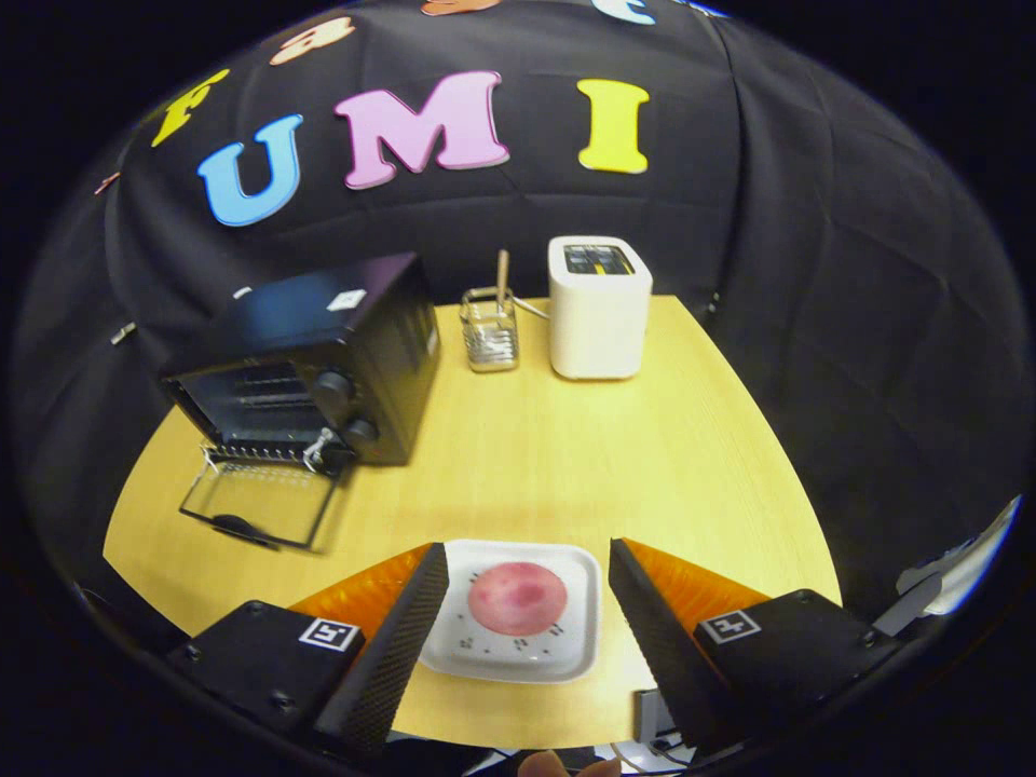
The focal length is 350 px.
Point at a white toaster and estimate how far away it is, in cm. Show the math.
Position in the image: (598, 308)
Edges: (548, 308), (649, 309)
Size in the image = √((649 - 548)² + (309 - 308)²) = 101 px
Actual size ≈ 11.9 cm
Depth = focal length × actual size / size in the image = 350 × 11.9 / 101 = 41.2 cm
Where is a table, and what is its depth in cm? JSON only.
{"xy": [542, 453], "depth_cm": 38.5}
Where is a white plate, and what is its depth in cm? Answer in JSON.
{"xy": [574, 648], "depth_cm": 21.5}
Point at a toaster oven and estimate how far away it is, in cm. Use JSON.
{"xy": [304, 367], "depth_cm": 26.5}
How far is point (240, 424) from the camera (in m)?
0.410
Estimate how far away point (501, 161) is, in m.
0.562
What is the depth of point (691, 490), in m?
0.325
